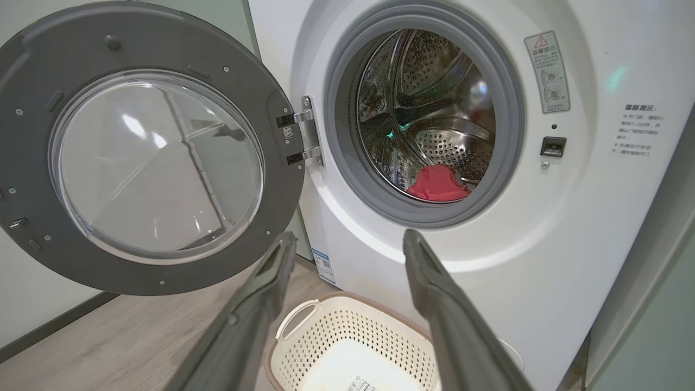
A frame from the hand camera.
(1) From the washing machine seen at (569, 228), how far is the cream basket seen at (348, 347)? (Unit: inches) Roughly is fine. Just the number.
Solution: 20
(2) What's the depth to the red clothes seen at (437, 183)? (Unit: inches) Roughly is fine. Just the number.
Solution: 22
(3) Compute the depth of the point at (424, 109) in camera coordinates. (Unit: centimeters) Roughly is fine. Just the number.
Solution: 70
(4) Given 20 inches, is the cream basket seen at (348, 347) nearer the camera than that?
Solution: No.
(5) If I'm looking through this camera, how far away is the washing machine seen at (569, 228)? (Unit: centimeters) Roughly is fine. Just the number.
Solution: 30
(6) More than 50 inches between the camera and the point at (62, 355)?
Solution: No.
